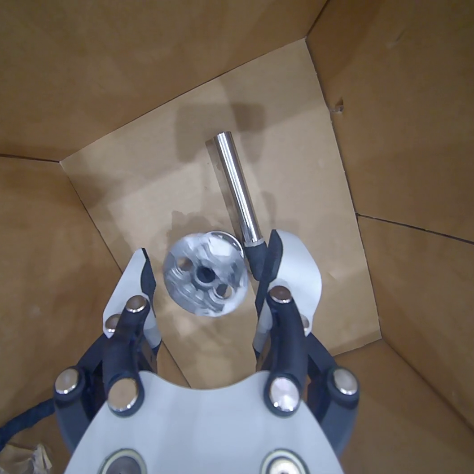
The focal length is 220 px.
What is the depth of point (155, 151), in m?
0.180
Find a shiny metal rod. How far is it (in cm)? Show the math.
Pixel: (224, 140)
Edge pixels: (220, 133), (254, 245)
Size in pixels = sqrt((254 - 220)^2 + (245 - 133)^2) = 117 px
Physical size: about 9.2 cm
Depth = focal length * physical size / size in pixels = 220 * 9.2 / 117 = 17.3 cm
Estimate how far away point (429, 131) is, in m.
0.087
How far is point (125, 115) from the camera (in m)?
0.155
